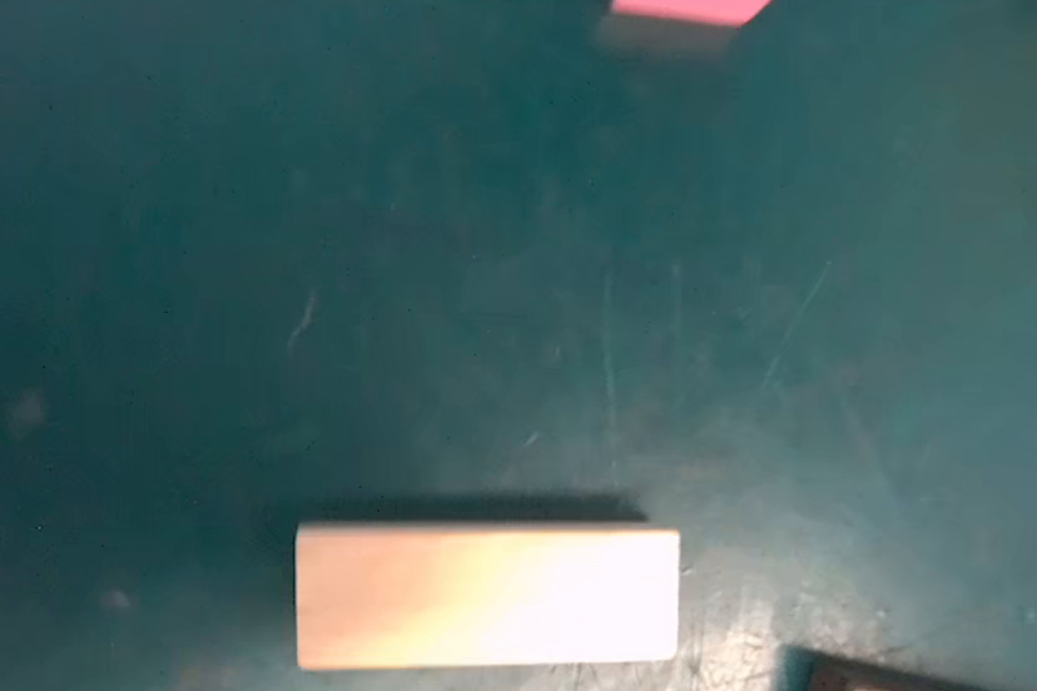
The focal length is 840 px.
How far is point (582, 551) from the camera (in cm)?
16.2
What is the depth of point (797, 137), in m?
0.18
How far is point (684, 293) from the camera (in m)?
0.18
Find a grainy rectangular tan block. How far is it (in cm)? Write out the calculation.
Location: (411, 596)
Endpoints: (297, 597), (676, 597)
Size in the image = 676 - 297 = 379 px
Actual size ≈ 7.3 cm
Depth = focal length * actual size / size in the image = 840 * 7.3 / 379 = 16.2 cm
